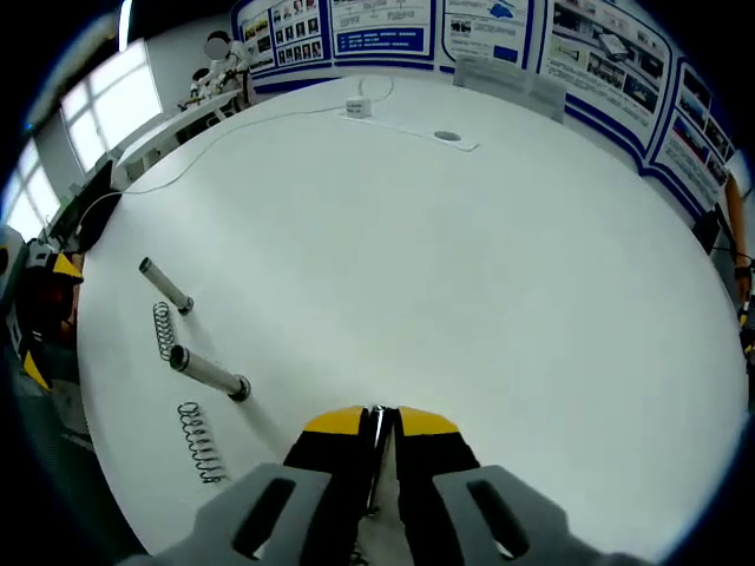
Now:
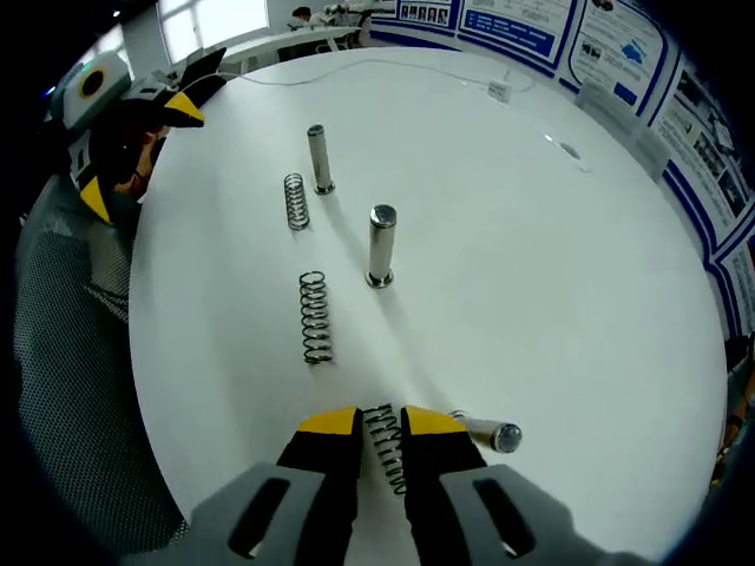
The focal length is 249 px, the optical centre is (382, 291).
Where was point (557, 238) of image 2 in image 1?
[436, 252]
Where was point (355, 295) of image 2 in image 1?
[226, 411]
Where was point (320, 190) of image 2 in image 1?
[182, 311]
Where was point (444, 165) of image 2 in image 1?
[289, 229]
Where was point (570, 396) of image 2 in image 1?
[503, 436]
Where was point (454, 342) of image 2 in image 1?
hidden
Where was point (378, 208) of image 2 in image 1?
[172, 350]
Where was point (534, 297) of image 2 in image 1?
[414, 344]
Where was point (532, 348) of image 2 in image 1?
[425, 406]
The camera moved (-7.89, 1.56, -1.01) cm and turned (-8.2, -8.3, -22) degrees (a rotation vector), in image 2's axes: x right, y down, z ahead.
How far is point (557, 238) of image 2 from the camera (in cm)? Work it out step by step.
In image 1: (436, 252)
Lens distortion: too large to triangulate
Estimated depth ≈ 18.0 cm
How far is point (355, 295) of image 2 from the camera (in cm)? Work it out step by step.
In image 1: (226, 411)
Lens distortion: too large to triangulate
Estimated depth ≈ 14.9 cm
